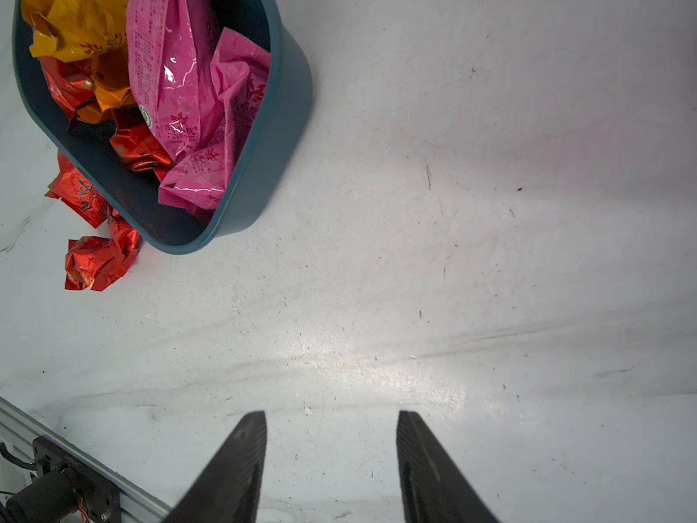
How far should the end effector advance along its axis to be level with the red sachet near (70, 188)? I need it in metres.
About 0.212m.
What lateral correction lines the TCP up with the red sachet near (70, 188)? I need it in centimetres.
25.2cm left.
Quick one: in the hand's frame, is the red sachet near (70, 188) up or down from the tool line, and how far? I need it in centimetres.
2.2cm up.
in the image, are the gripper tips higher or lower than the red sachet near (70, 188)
Lower.
